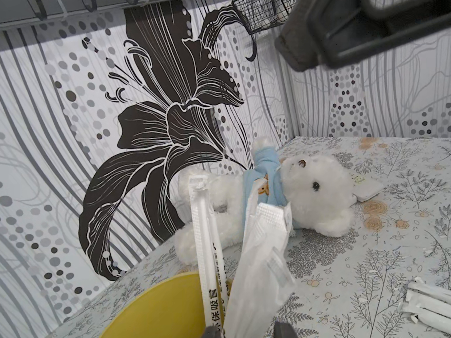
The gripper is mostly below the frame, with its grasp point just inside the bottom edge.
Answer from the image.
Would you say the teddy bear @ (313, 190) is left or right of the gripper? right
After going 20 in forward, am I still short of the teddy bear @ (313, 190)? no
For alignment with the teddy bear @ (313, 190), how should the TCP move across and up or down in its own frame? 4.1 in right; 2.9 in down
